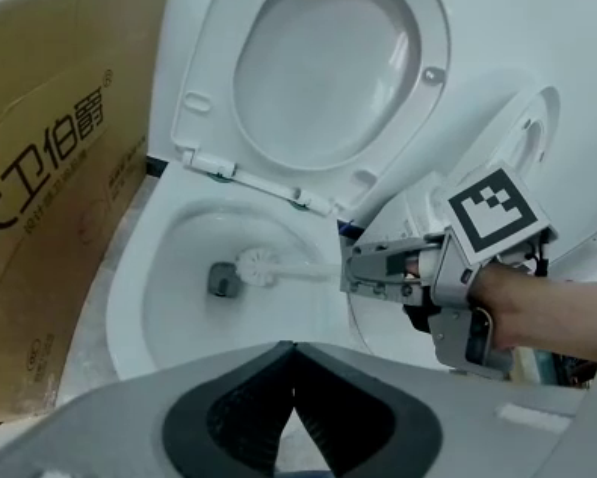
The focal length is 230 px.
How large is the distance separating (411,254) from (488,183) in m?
0.088

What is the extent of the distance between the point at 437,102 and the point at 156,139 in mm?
775

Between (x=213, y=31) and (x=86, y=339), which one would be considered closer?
(x=213, y=31)

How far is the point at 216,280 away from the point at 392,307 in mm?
555

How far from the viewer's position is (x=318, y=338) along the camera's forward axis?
35.2 centimetres

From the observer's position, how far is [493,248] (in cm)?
13.1

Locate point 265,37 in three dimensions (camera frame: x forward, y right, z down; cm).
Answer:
(23.1, -4.0, -25.7)

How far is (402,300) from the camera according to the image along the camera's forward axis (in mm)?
214

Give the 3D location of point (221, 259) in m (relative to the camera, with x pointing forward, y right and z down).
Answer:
(0.491, -0.172, 0.046)

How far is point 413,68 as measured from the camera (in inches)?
10.23

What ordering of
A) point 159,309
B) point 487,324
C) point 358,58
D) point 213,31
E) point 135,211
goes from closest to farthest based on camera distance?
point 487,324, point 213,31, point 358,58, point 159,309, point 135,211

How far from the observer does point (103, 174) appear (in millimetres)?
417

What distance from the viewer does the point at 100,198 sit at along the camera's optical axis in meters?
0.437

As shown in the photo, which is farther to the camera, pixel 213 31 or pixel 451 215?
pixel 213 31

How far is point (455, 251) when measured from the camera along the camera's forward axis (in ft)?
0.510

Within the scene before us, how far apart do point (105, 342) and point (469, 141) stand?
1255mm

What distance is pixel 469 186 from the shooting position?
156mm

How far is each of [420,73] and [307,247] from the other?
0.349 meters

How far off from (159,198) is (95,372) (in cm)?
48.0

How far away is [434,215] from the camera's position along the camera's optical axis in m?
0.635

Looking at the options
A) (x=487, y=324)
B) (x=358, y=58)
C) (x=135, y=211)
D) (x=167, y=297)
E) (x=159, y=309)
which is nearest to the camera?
(x=487, y=324)

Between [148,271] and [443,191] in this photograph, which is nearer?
[148,271]

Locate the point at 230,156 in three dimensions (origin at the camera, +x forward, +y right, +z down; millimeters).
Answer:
(355, -112, -137)
